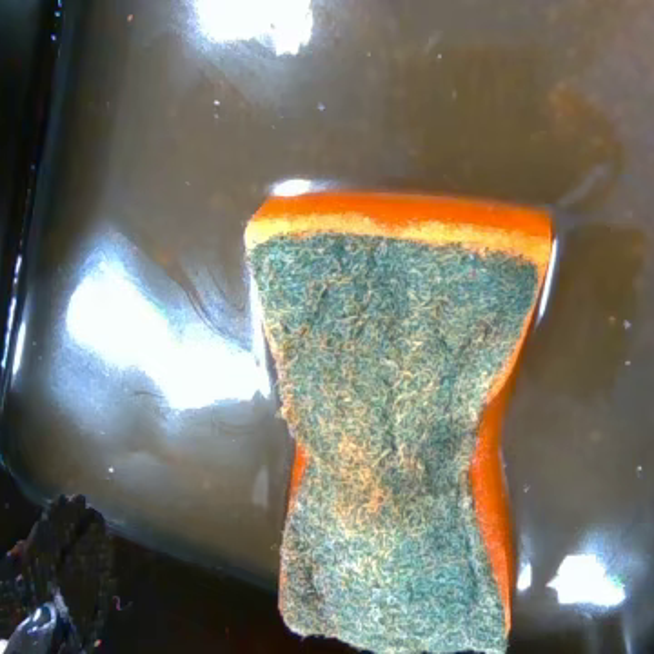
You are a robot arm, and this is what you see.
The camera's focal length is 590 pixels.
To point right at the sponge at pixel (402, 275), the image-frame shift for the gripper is up.
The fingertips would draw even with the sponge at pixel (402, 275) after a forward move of 2.5 cm.
